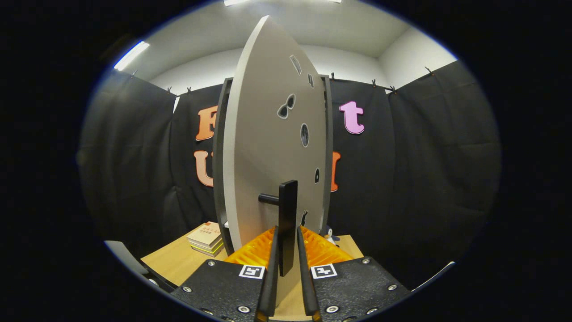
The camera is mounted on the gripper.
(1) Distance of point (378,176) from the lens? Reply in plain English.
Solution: 80.8 cm or so.
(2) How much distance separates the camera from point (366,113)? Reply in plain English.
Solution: The depth is 80.6 cm.
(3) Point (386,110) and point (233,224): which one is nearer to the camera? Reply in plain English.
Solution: Point (233,224) sits closer.
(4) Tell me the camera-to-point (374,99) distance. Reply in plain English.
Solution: Looks like 78.9 cm.
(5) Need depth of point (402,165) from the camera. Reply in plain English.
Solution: It's roughly 75.9 cm from the lens.
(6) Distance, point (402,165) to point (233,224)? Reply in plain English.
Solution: Approximately 102.4 cm.
